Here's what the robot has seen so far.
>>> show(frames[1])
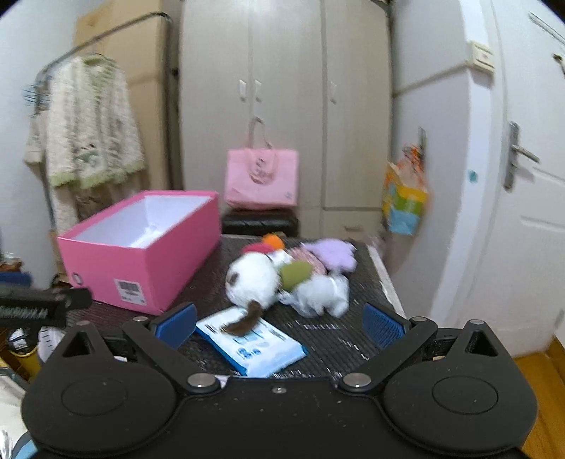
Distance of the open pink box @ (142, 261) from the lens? I'd estimate 30.2 cm.
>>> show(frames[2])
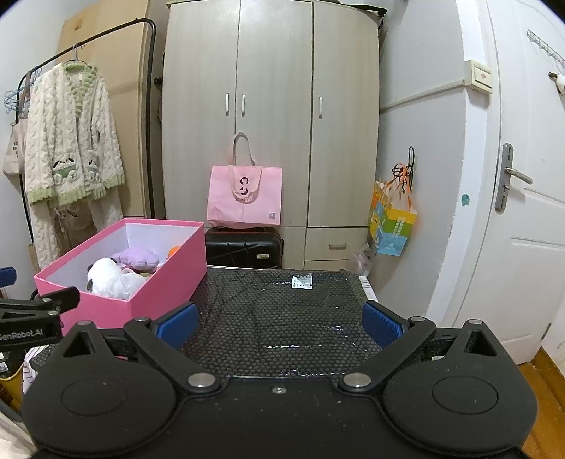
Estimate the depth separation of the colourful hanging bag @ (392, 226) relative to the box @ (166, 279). Roughly 54.7 cm farther from the camera.
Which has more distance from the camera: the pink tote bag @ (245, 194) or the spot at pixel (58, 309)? Looks like the pink tote bag @ (245, 194).
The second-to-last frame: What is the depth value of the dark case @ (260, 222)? Estimated at 112.1 cm.
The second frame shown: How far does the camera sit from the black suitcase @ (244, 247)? The black suitcase @ (244, 247) sits about 107.8 cm away.
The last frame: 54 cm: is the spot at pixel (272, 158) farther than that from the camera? yes
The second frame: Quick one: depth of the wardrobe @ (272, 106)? Maybe 108.2 cm.
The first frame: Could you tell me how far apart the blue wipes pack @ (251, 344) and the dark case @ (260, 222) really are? Roughly 87.1 cm.
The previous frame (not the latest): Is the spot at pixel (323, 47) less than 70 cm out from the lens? no
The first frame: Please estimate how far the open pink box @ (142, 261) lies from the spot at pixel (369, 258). I'd say 41.9 cm.
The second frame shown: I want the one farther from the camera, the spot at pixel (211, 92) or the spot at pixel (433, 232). Probably the spot at pixel (211, 92).
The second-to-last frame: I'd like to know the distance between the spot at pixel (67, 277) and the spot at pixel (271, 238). Roughly 150.8 cm.
